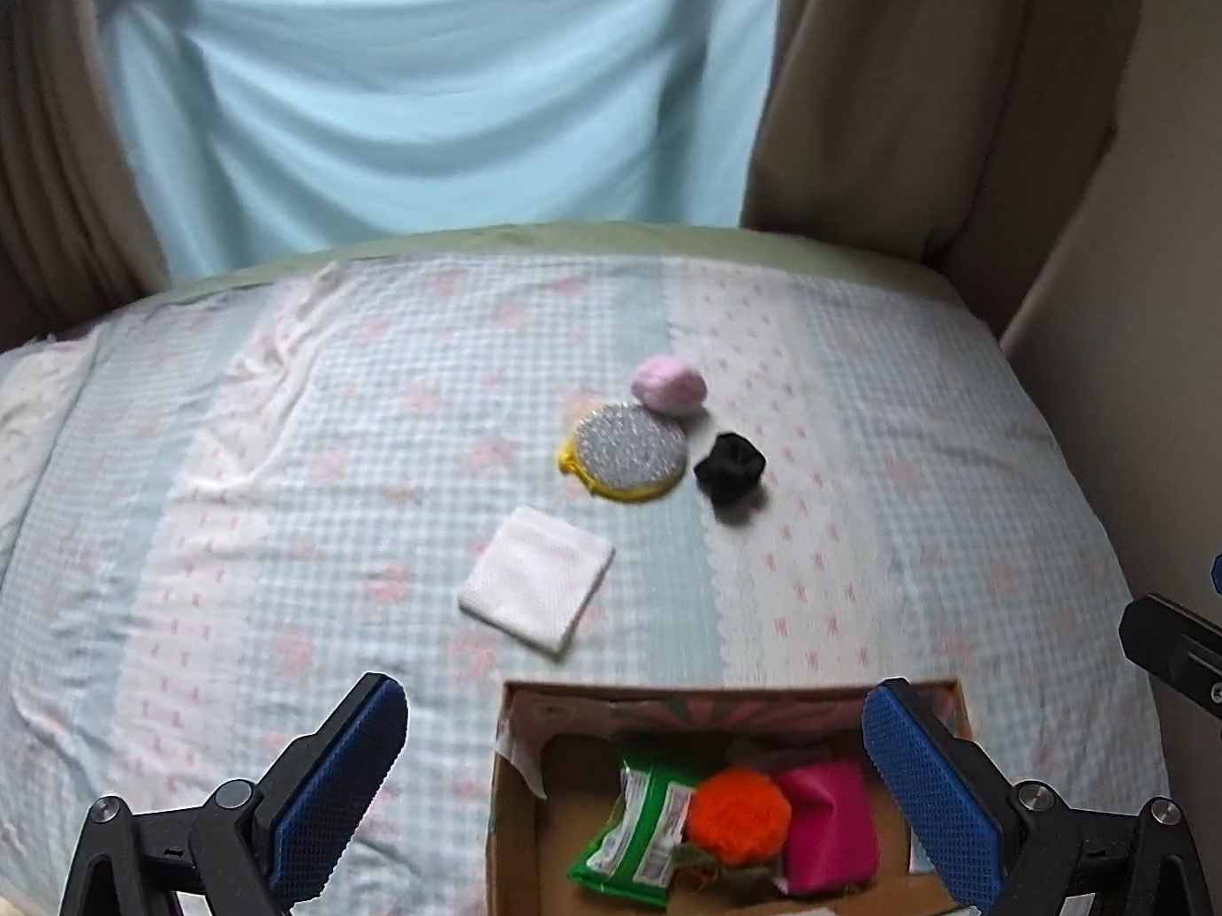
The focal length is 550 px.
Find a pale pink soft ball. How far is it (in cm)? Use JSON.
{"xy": [669, 385], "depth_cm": 50.9}
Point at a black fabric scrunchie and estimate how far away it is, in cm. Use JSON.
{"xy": [731, 467], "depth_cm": 48.0}
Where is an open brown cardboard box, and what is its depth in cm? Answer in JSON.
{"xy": [519, 878], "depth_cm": 28.5}
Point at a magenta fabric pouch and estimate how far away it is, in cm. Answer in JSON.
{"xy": [828, 825], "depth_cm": 31.7}
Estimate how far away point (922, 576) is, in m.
0.481
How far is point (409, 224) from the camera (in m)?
0.887
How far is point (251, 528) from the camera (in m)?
0.447
